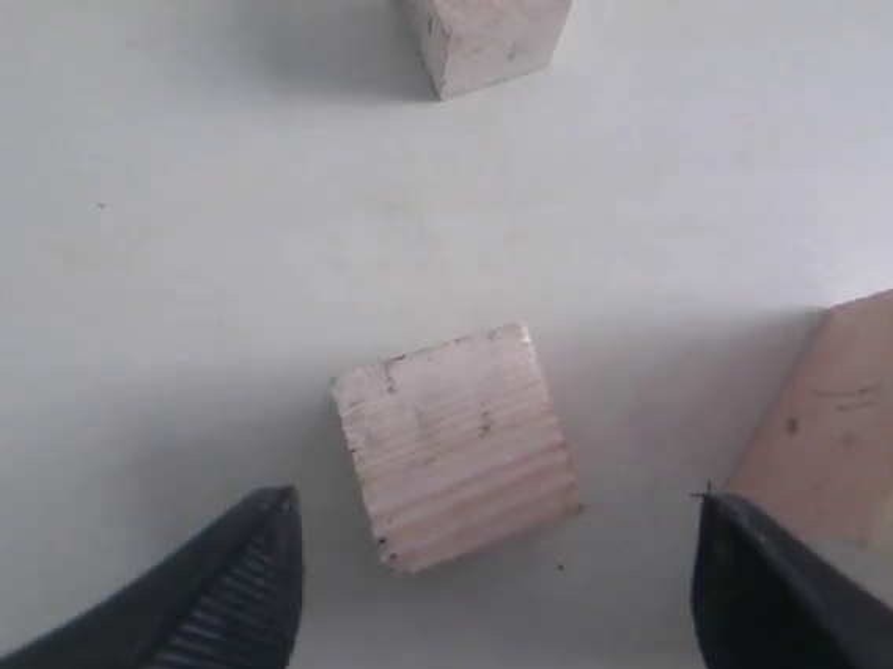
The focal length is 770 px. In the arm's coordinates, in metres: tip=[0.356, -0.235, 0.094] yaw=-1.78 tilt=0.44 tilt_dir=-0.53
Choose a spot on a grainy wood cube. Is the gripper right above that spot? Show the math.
Grainy wood cube: at (463, 464)
Where the gripper would land: (467, 491)
Offset right in the image ~ -0.001 m
Offset up in the image ~ 0.007 m
Image right, in the arm's axes = (cos(yaw), sin(yaw)) = (cos(-1.78), sin(-1.78)) = (-0.208, -0.978)
Image up, in the arm's axes = (-sin(yaw), cos(yaw)) = (0.978, -0.208)
Move = offset right * image right + offset up * image up = -0.001 * (-0.208, -0.978) + 0.007 * (0.978, -0.208) = (0.007, 0.000) m
New position = tip + move = (0.356, -0.235) + (0.007, 0.000) = (0.363, -0.235) m
Distance to move = sqrt(0.007**2 + 0.000**2) = 0.007 m
Lined up (within 0.02 m)? 0.007 < 0.02, so yes
